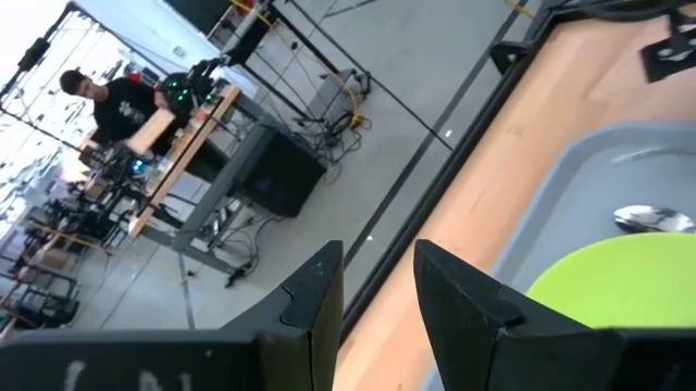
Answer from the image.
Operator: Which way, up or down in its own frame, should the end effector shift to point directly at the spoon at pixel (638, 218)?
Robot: Shift down.
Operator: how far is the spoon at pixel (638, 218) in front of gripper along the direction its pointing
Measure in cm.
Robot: I'd say 22.9 cm.
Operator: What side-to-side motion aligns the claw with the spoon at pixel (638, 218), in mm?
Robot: Probably 281 mm to the right.
